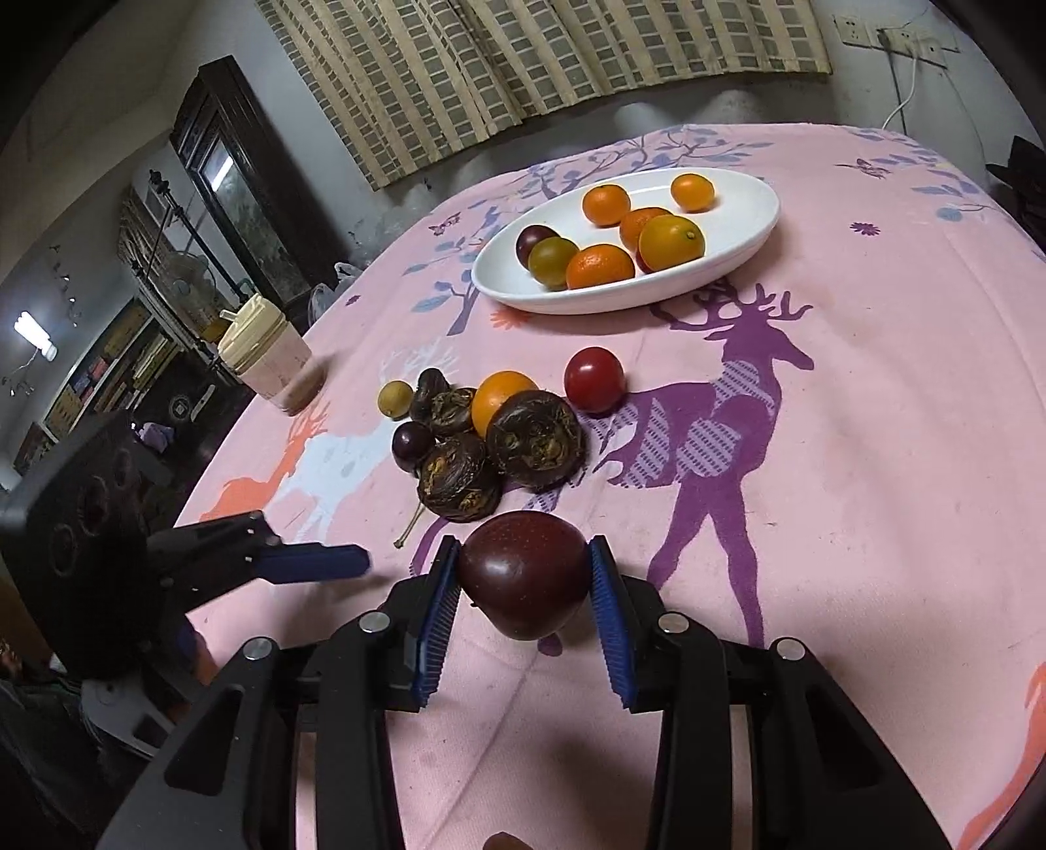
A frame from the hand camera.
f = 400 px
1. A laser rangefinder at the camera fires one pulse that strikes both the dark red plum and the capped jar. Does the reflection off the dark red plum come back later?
no
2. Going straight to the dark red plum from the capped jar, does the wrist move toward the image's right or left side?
right
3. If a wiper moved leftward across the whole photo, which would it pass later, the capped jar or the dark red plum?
the capped jar
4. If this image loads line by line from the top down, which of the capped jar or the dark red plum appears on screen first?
the capped jar
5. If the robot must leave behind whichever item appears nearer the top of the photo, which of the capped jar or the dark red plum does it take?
the dark red plum
